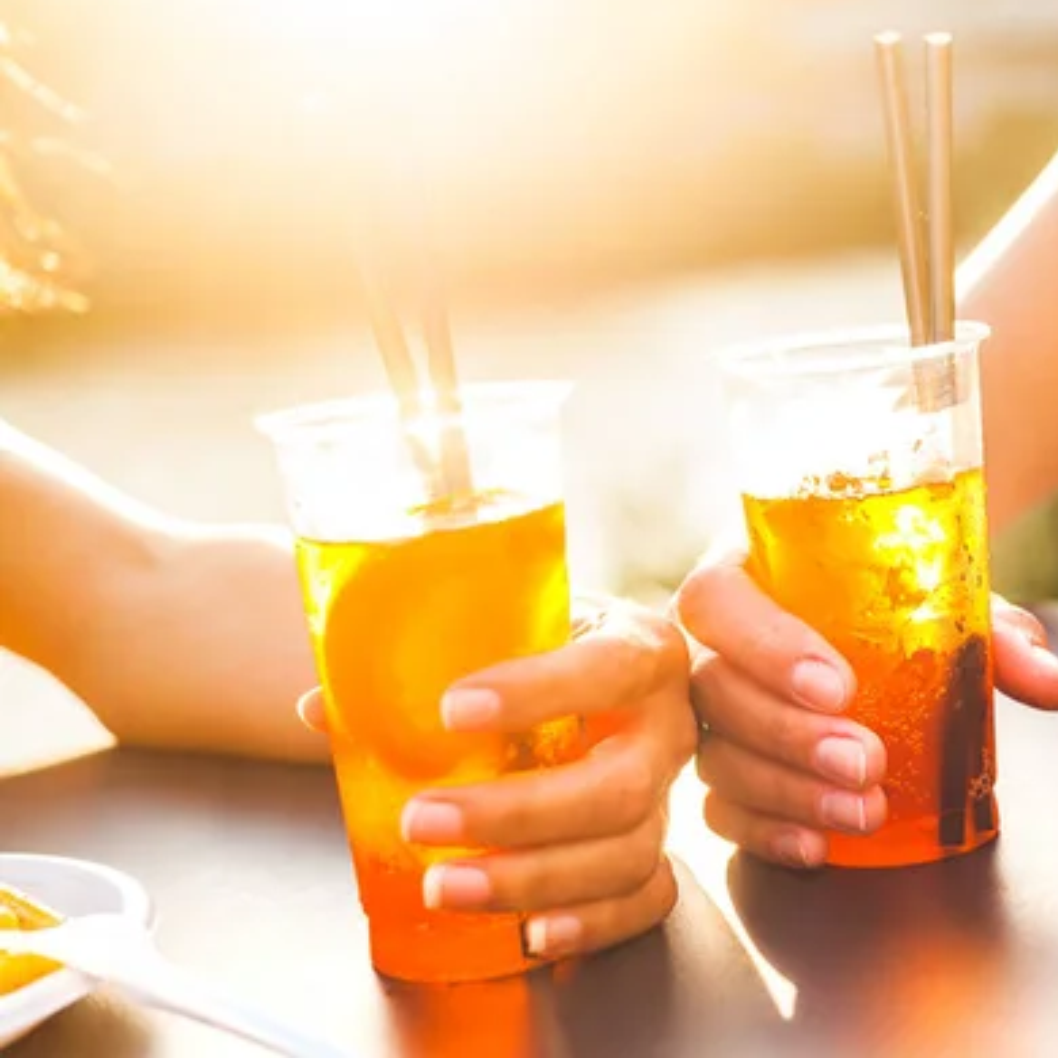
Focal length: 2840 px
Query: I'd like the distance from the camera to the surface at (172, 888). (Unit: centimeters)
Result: 79.1
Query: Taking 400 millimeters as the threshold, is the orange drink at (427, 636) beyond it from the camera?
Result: Yes
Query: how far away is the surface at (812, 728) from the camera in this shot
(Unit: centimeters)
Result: 73.8
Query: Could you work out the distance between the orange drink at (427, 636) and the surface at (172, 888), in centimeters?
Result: 15.6
